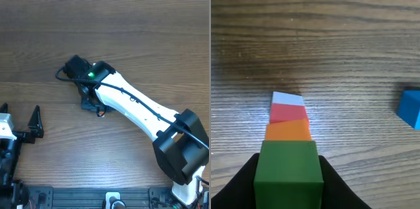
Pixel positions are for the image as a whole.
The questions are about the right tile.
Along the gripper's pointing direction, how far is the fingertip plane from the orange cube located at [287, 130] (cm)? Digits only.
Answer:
1.7
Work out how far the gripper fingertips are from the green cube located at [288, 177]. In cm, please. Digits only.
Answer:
2.8
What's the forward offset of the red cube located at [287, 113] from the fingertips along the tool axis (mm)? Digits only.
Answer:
39
